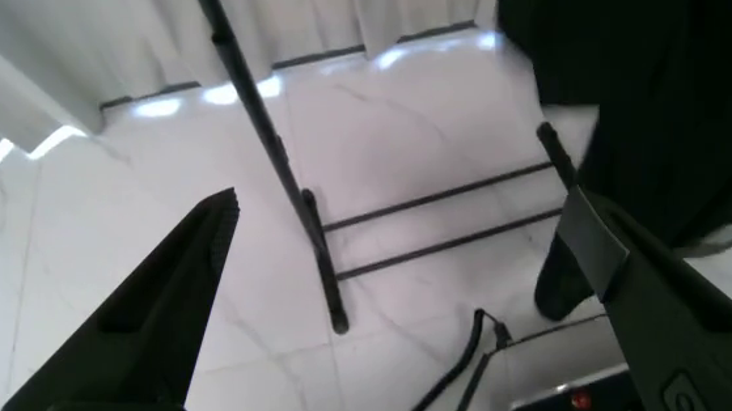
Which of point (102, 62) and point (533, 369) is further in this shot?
point (102, 62)

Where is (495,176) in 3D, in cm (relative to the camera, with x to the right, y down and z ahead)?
(37.0, -8.4, 121.5)

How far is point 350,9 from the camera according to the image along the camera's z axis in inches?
52.56

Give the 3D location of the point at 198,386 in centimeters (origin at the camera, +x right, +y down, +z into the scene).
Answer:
(-40.1, 43.5, 101.0)

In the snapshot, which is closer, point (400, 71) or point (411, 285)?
point (411, 285)

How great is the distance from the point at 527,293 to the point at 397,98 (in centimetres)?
70.5

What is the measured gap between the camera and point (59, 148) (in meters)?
1.359

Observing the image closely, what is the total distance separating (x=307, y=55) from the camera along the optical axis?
143.2cm

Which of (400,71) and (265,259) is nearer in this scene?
(265,259)

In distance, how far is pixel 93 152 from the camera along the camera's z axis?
134.5 centimetres

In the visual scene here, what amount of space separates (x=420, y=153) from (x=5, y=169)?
51.08 inches

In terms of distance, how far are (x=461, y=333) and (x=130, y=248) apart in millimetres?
931

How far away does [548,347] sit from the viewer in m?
0.771

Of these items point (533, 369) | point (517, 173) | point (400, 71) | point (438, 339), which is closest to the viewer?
point (533, 369)

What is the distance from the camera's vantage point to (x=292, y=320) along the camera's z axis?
1074mm

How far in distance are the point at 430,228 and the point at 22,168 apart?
127.8 cm

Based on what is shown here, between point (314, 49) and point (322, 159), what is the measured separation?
0.409m

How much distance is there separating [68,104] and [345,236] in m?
0.927

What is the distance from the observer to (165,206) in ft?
4.085

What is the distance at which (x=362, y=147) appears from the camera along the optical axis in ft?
4.234

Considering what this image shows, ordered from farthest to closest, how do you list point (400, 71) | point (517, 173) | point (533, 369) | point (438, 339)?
point (400, 71) > point (517, 173) > point (438, 339) > point (533, 369)

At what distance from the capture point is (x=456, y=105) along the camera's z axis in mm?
1337

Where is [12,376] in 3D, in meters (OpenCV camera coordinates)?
(-0.886, 0.429, 1.053)
